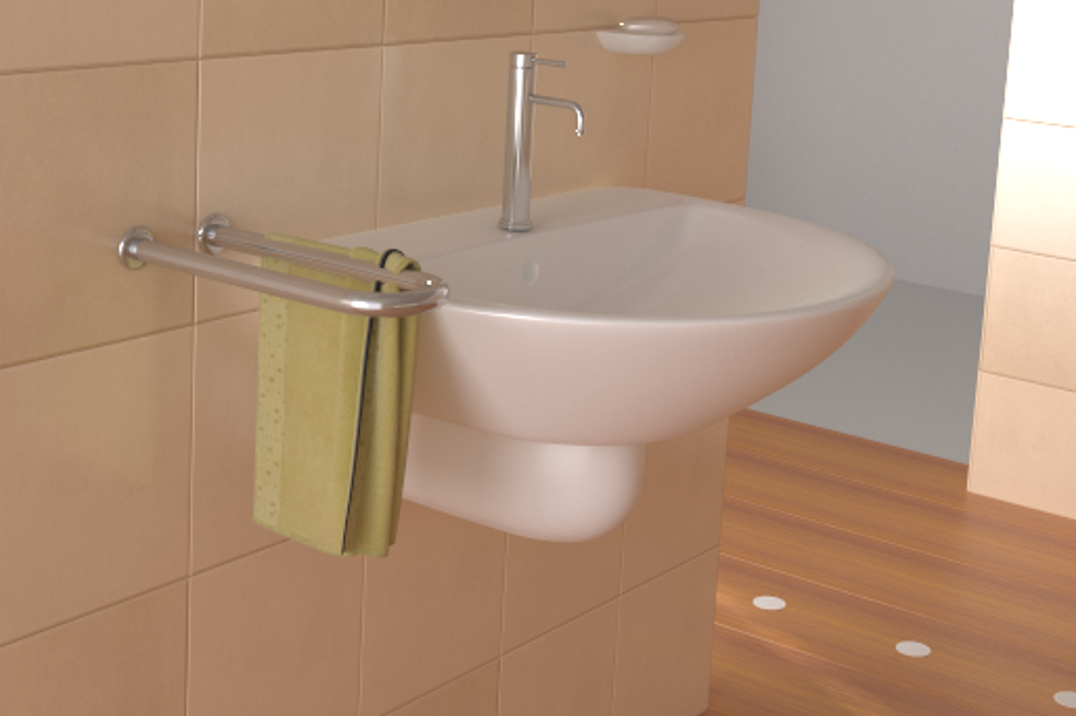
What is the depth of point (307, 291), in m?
1.705
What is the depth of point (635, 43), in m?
2.353
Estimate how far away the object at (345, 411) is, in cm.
179.3
